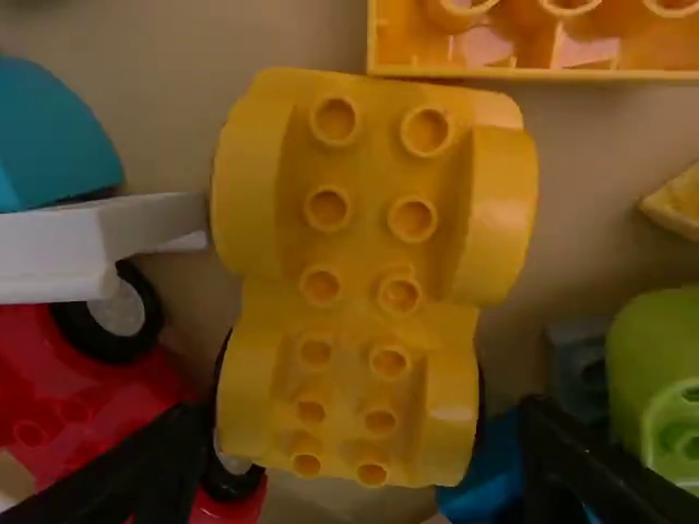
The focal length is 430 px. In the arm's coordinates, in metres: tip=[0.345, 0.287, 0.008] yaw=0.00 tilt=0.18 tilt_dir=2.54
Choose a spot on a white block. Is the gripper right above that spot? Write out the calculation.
White block: pixel (55, 257)
Where the gripper would land: (361, 419)
Error right in the picture ≈ -0.053 m
Error up in the picture ≈ 0.042 m
Picture right, in the arm's axes = (cos(yaw), sin(yaw)) = (cos(0.00), sin(0.00)) = (1.000, 0.000)
Picture up, in the arm's axes = (-sin(yaw), cos(yaw)) = (0.000, 1.000)
Move = error right × picture right + error up × picture up = -0.053 × (1.000, 0.000) + 0.042 × (0.000, 1.000) = (-0.053, 0.042) m
New position = tip + move = (0.345, 0.287) + (-0.053, 0.042) = (0.292, 0.329) m
Length of the move = √((-0.053)² + 0.042²) = 0.068 m
Lined up (within 0.02 m)? 0.068 ≥ 0.02, so no
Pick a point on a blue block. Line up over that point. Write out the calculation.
Blue block: pixel (485, 471)
Where the gripper would land: (361, 419)
Error right in the picture ≈ 0.031 m
Error up in the picture ≈ -0.024 m
Picture right, in the arm's axes = (cos(yaw), sin(yaw)) = (cos(0.00), sin(0.00)) = (1.000, 0.000)
Picture up, in the arm's axes = (-sin(yaw), cos(yaw)) = (0.000, 1.000)
Move = error right × picture right + error up × picture up = 0.031 × (1.000, 0.000) + (-0.024) × (0.000, 1.000) = (0.031, -0.024) m
New position = tip + move = (0.345, 0.287) + (0.031, -0.024) = (0.376, 0.263) m
Length of the move = √(0.031² + (-0.024)²) = 0.039 m
Already lined up (within 0.02 m)? 0.039 ≥ 0.02, so no
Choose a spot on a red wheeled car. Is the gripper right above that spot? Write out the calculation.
Red wheeled car: pixel (66, 383)
Where the gripper would land: (361, 419)
Error right in the picture ≈ -0.072 m
Error up in the picture ≈ 0.004 m
Picture right, in the arm's axes = (cos(yaw), sin(yaw)) = (cos(0.00), sin(0.00)) = (1.000, 0.000)
Picture up, in the arm's axes = (-sin(yaw), cos(yaw)) = (0.000, 1.000)
Move = error right × picture right + error up × picture up = -0.072 × (1.000, 0.000) + 0.004 × (0.000, 1.000) = (-0.072, 0.004) m
New position = tip + move = (0.345, 0.287) + (-0.072, 0.004) = (0.273, 0.291) m
Length of the move = √((-0.072)² + 0.004²) = 0.072 m
Lined up (within 0.02 m)? 0.072 ≥ 0.02, so no
